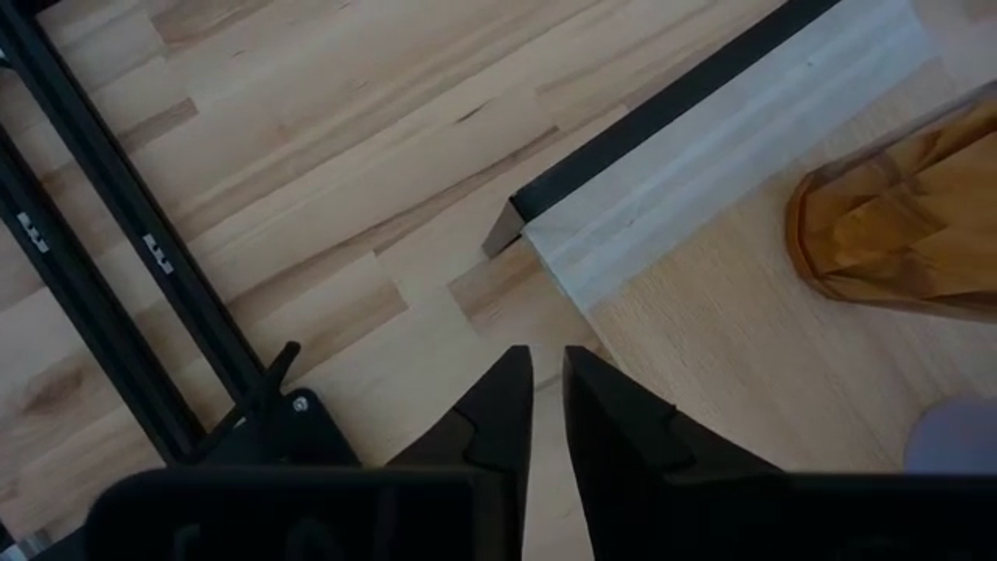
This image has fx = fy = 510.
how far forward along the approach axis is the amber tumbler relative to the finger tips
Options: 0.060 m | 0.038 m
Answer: 0.060 m
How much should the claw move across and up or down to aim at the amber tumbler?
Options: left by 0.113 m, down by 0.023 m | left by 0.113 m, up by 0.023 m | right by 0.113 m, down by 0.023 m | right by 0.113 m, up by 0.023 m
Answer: right by 0.113 m, up by 0.023 m
